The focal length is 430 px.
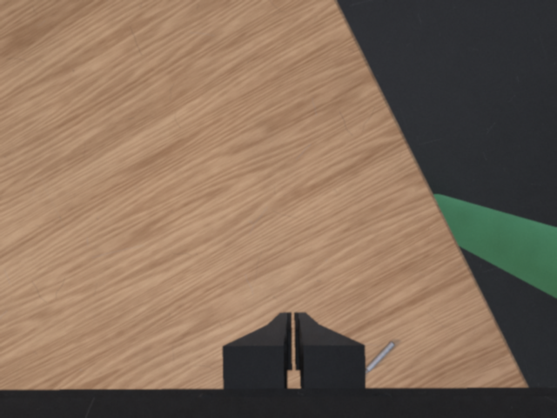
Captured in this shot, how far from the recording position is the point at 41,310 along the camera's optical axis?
29.2 cm

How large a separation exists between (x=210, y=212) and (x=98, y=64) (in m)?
0.115

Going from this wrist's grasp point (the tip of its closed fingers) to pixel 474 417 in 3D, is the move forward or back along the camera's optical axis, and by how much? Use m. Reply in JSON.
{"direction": "back", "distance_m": 0.093}

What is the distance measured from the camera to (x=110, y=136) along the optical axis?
0.276 metres

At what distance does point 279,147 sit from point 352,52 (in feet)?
0.242

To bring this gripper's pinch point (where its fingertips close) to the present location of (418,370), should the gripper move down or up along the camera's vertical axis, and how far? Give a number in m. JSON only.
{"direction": "down", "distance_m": 0.065}

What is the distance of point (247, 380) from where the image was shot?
0.296ft

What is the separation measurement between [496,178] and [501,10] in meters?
0.385

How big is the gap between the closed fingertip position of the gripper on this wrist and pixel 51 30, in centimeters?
23.5

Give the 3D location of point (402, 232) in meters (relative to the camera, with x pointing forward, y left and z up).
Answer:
(0.286, -0.082, -0.016)

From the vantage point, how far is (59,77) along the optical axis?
0.889 ft

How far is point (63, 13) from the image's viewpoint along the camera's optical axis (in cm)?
26.6

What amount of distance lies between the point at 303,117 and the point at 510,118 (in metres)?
0.944

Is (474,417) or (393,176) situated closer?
(474,417)

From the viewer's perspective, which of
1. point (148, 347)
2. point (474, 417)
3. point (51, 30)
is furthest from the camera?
point (148, 347)

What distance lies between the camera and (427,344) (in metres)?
0.297

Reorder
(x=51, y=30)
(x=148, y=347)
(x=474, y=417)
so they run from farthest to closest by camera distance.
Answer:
(x=148, y=347) > (x=51, y=30) > (x=474, y=417)

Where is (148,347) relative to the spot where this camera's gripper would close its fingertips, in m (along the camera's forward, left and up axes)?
(0.130, 0.094, -0.048)

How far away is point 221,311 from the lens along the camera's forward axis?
293 millimetres

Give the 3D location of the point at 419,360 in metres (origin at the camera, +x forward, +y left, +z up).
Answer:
(0.299, -0.097, -0.104)

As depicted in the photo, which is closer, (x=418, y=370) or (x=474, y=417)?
(x=474, y=417)

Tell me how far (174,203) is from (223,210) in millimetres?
32

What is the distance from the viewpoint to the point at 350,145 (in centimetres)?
27.8

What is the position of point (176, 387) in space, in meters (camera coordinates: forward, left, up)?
(0.300, 0.071, -0.123)

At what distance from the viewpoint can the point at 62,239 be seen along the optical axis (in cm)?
28.5

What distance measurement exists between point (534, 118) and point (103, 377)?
1.089 metres
